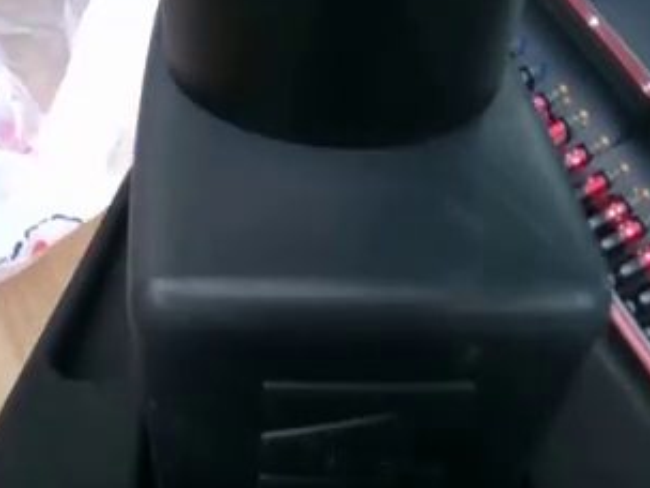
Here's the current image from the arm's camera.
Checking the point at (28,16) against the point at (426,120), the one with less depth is the point at (426,120).
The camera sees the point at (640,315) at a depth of 183.9 centimetres.
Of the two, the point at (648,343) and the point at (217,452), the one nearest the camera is the point at (217,452).
